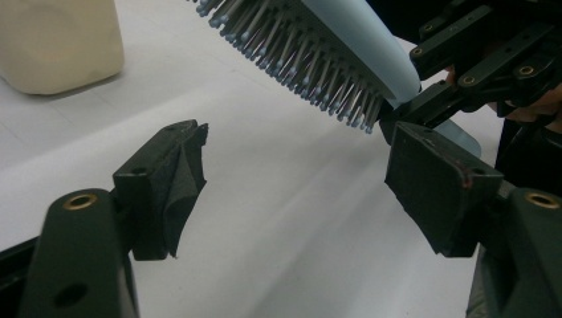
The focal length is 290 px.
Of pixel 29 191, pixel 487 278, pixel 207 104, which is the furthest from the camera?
pixel 207 104

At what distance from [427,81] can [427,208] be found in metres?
0.303

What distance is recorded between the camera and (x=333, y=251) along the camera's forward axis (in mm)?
175

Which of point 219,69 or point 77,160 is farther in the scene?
point 219,69

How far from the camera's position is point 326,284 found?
16.0 cm

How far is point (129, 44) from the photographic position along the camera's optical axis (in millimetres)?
291

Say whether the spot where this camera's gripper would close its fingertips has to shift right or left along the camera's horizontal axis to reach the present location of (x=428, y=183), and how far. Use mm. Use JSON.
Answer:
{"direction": "right", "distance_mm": 40}

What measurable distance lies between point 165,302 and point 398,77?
0.504ft

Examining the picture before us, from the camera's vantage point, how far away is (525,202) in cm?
6.9

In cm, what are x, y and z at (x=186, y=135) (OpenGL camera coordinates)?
(-3.2, 0.8, -9.6)

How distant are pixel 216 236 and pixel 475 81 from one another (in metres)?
0.158

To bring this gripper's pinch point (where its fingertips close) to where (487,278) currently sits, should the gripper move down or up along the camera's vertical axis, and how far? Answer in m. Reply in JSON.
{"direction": "down", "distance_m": 0.034}

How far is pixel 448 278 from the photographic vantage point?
178mm

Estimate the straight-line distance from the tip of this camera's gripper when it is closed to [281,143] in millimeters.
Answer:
125

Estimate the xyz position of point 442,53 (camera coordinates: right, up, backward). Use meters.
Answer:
(0.099, 0.065, -0.176)

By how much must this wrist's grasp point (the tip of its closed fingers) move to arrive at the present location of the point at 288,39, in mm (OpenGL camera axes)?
(-2, 47, -16)

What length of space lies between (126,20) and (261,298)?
335 mm

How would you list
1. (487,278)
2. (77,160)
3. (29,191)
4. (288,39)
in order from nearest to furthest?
(487,278)
(288,39)
(29,191)
(77,160)

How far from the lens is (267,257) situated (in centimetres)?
16.4

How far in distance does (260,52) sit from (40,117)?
0.589ft

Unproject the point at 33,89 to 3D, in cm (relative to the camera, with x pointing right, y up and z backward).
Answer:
(-17.5, 5.0, -20.2)

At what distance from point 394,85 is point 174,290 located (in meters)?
0.146

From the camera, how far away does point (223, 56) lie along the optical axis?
311 mm

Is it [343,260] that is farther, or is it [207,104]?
[207,104]

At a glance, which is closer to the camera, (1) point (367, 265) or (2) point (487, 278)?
(2) point (487, 278)

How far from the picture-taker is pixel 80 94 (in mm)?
226

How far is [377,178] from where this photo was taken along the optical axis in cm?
22.8
